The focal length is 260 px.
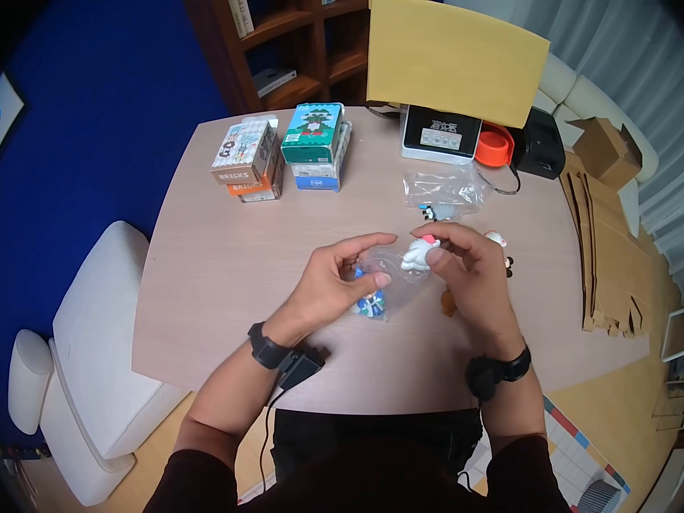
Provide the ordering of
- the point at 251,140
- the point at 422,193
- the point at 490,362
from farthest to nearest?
1. the point at 422,193
2. the point at 251,140
3. the point at 490,362

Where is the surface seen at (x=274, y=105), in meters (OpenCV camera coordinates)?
(-0.304, -0.671, 1.003)

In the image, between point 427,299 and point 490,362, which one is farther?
point 427,299

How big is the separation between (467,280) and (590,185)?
0.541m

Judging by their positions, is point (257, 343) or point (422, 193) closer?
point (257, 343)

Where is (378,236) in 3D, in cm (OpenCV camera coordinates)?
(4.5, -2.5, 32.0)

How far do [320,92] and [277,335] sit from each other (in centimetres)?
114.6

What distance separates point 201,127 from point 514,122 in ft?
2.399

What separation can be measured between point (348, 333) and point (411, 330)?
9.8 cm

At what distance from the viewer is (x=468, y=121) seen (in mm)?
407

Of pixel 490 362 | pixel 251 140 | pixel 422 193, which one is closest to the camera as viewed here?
pixel 490 362

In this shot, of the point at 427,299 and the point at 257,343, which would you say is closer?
the point at 257,343

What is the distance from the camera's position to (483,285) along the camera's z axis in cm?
22.8

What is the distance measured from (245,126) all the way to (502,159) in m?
0.499

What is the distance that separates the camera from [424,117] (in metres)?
0.424

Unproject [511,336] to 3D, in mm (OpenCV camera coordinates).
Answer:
(184, 86, 234)

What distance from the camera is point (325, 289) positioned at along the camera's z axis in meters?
0.293

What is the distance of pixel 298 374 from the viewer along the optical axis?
312mm

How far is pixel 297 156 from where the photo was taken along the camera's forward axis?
15.41 inches

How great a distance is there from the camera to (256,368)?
0.295m

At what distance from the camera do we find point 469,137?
0.432 meters

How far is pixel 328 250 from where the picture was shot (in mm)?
305

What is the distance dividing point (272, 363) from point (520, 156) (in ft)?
2.025
